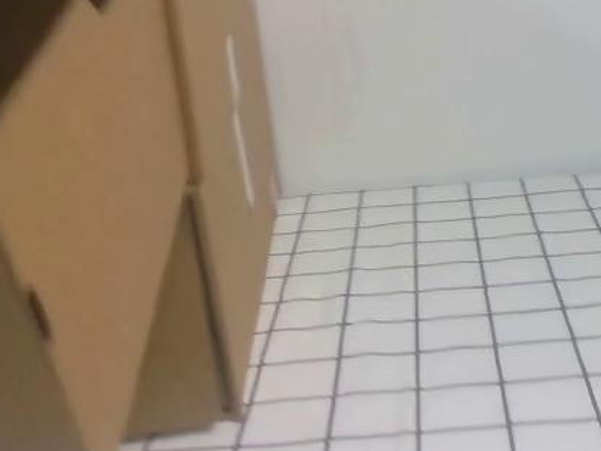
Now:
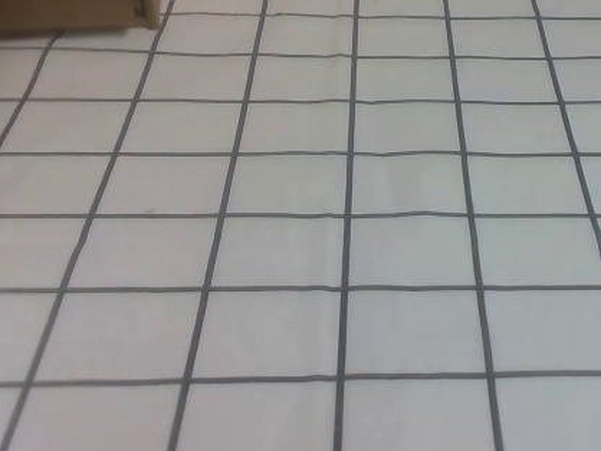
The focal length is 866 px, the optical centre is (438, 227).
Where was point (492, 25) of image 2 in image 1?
[544, 389]
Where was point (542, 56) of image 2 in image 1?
[594, 420]
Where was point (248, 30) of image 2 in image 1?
[321, 415]
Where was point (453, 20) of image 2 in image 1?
[507, 387]
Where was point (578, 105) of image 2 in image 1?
out of view
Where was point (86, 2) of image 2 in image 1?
[180, 406]
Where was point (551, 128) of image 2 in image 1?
out of view
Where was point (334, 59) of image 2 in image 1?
[400, 439]
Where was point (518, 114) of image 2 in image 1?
out of view
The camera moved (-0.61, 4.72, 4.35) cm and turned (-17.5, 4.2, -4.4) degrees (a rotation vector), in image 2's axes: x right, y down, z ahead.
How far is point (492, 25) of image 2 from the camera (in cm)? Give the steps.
In image 1: (544, 389)
Lens distortion: small
Corrected for the turn = (544, 389) rotated by (17.5, -4.2, 4.4) degrees = (476, 127)
Disparity in y = 127 - 25 = 102 px
Pixels from centre = 127 - 227 = -100 px
Depth = (focal length * move down - pixels from centre * move ahead) / disparity = (866 * 4.72 - (-100) * 4.35) / 102 = (4087.52 - (-435)) / 102 = 4522.52 / 102 = 44.3 cm
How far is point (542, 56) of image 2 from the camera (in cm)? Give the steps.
In image 1: (594, 420)
Lens distortion: small
Corrected for the turn = (594, 420) rotated by (17.5, -4.2, 4.4) degrees = (521, 160)
Disparity in y = 160 - 56 = 104 px
Pixels from centre = 160 - 227 = -67 px
Depth = (focal length * move down - pixels from centre * move ahead) / disparity = (866 * 4.72 - (-67) * 4.35) / 104 = (4087.52 - (-291.45)) / 104 = 4378.97 / 104 = 42.1 cm
